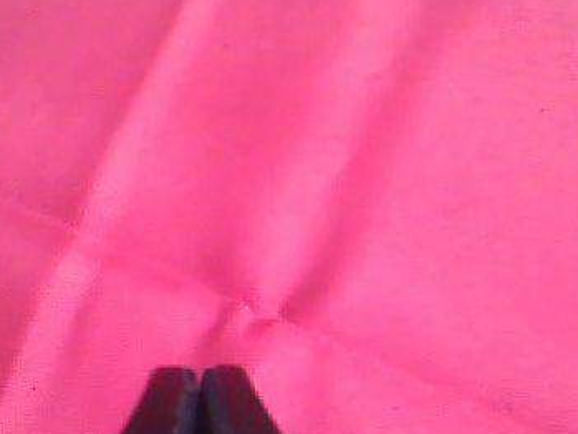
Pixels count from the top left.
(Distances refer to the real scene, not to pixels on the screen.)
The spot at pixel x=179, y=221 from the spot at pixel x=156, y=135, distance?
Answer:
0.026 meters
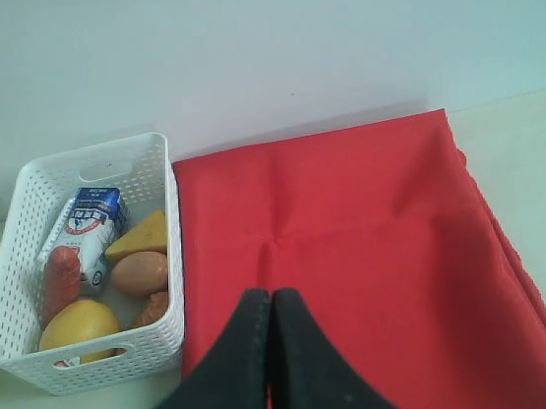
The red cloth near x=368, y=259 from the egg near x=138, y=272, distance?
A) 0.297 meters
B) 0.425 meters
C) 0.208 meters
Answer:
C) 0.208 meters
